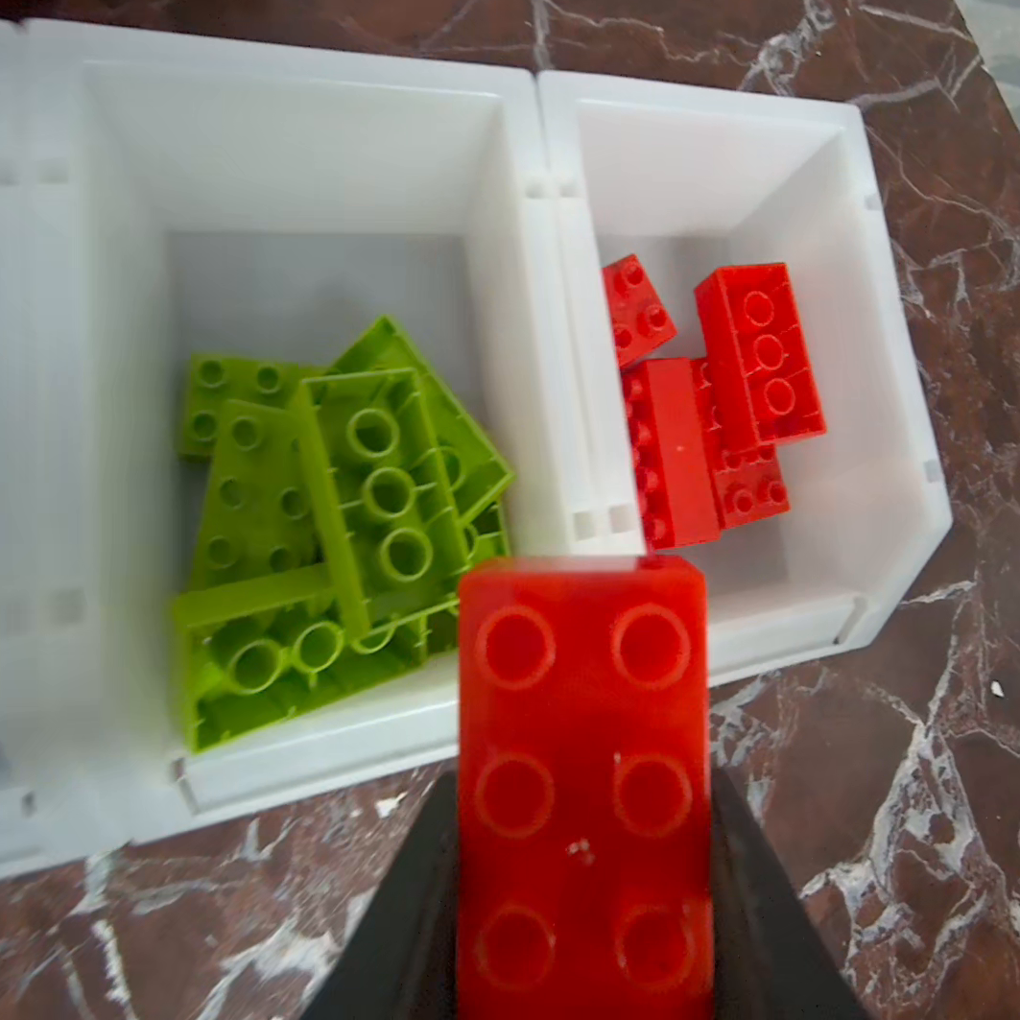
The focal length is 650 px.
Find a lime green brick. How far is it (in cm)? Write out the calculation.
Location: (394, 550)
Edges: (350, 375), (415, 620)
Span in pixels = sqrt((415 - 350)^2 + (620 - 375)^2) = 253 px
Actual span ≈ 6.4 cm
Distance from the camera = focal length * actual span / span in pixels = 650 * 6.4 / 253 = 16.4 cm
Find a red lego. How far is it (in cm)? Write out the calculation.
Location: (581, 766)
Edges: (459, 788), (709, 788)
Span in pixels = 709 - 459 = 250 px
Actual span ≈ 3.1 cm
Distance from the camera = focal length * actual span / span in pixels = 650 * 3.1 / 250 = 8.1 cm
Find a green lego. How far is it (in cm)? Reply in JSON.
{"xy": [478, 470], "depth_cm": 19.6}
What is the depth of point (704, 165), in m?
0.234
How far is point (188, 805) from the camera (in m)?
0.163
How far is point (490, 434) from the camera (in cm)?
23.3
